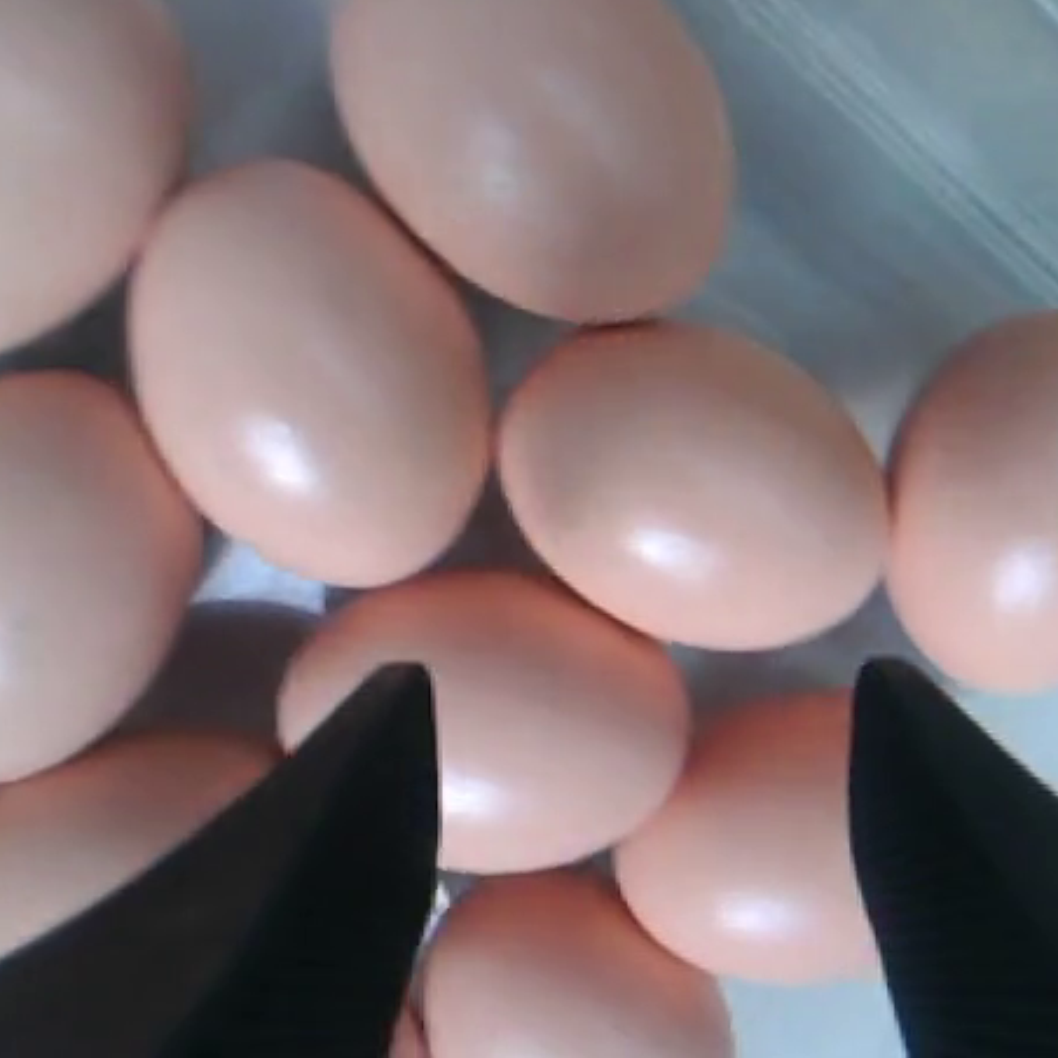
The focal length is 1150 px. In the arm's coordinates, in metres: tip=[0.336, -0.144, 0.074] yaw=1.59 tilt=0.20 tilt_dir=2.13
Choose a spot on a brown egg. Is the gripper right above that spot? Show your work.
Brown egg: at (532, 108)
Where the gripper would land: (599, 620)
Error right in the picture ≈ -0.009 m
Error up in the picture ≈ 0.065 m
Picture right, in the arm's axes = (cos(yaw), sin(yaw)) = (cos(1.59), sin(1.59)) = (-0.019, 1.000)
Picture up, in the arm's axes = (-sin(yaw), cos(yaw)) = (-1.000, -0.019)
Move = error right * picture right + error up * picture up = -0.009 * (-0.019, 1.000) + 0.065 * (-1.000, -0.019) = (-0.065, -0.010) m
New position = tip + move = (0.336, -0.144) + (-0.065, -0.010) = (0.271, -0.154) m
Distance to move = sqrt((-0.065)^2 + (-0.010)^2) = 0.066 m
Lined up (within 0.02 m)? 0.066 >= 0.02, so no
